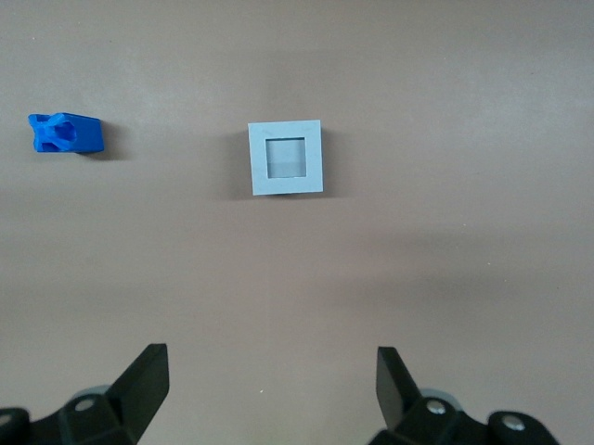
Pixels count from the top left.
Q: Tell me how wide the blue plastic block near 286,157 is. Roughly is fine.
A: approximately 9 cm
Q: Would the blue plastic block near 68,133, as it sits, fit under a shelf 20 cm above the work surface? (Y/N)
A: Y
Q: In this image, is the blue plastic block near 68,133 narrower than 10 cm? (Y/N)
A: Y
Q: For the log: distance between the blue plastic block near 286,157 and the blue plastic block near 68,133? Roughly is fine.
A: approximately 28 cm
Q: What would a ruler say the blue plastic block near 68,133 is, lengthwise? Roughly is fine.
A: approximately 9 cm
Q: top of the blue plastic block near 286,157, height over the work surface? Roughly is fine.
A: approximately 8 cm
